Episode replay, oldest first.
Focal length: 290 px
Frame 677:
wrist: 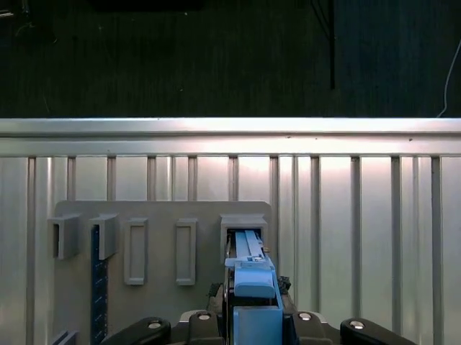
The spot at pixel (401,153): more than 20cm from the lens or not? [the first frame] yes
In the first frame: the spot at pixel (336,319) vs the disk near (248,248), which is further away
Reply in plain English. It's the spot at pixel (336,319).
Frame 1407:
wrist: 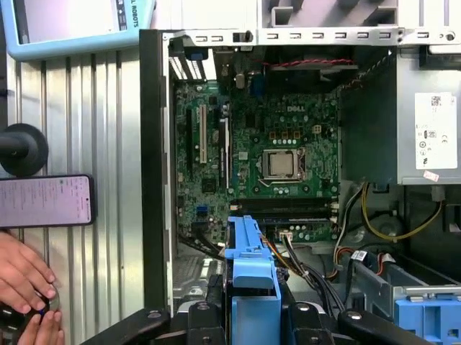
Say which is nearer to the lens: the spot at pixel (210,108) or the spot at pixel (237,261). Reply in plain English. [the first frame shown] Going with the spot at pixel (237,261).
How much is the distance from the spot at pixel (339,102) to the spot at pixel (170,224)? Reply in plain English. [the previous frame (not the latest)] I get 102.6cm.
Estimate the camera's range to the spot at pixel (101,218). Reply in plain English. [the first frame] I'd estimate 25.5cm.
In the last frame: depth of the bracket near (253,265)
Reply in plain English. About 12.7cm from the camera.
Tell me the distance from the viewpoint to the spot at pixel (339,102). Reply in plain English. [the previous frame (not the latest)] Approximately 111.0cm.
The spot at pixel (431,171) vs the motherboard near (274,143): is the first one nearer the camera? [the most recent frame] yes
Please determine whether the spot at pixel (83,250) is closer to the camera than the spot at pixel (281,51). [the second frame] no
